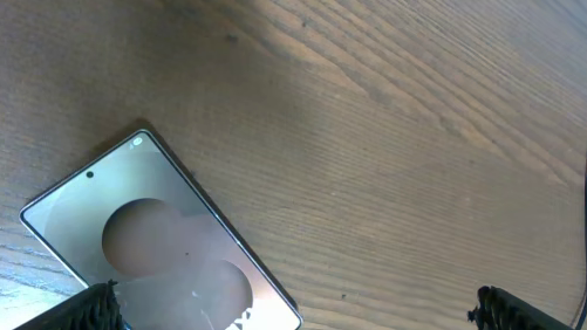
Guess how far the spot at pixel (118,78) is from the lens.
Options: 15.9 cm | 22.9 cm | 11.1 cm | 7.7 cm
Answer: 22.9 cm
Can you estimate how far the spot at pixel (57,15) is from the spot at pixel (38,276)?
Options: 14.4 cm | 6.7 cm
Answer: 14.4 cm
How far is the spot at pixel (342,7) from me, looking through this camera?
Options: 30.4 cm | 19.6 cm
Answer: 30.4 cm
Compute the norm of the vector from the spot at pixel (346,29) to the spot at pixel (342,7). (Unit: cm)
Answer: 1.8 cm
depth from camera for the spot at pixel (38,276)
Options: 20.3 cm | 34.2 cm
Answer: 20.3 cm
